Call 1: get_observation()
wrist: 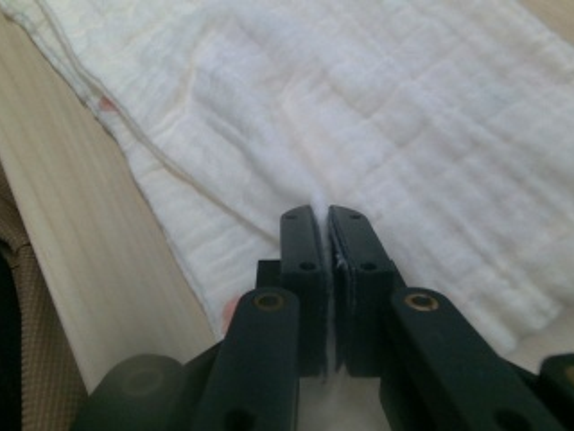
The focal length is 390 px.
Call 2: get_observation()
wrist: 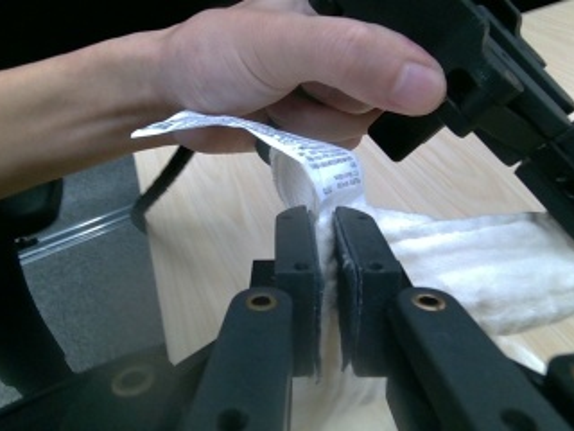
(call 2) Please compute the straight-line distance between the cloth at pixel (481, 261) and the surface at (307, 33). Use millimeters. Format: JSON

{"estimate_mm": 87}

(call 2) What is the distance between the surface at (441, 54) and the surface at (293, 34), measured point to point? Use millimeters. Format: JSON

{"estimate_mm": 45}

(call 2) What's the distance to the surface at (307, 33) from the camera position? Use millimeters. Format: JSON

{"estimate_mm": 120}

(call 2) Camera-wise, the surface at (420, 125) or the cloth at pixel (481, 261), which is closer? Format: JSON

{"estimate": "cloth at pixel (481, 261)"}

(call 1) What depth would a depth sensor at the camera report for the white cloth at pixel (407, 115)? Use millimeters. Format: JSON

{"estimate_mm": 109}

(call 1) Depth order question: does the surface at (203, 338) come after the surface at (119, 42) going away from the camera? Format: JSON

{"estimate": false}

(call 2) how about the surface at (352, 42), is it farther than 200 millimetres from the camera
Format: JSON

{"estimate": false}

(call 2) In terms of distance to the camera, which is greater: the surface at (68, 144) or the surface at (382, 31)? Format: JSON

{"estimate": "surface at (68, 144)"}

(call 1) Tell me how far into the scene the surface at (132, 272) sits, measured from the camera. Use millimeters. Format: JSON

{"estimate_mm": 121}

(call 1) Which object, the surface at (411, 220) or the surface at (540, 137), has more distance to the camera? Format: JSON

{"estimate": "surface at (540, 137)"}

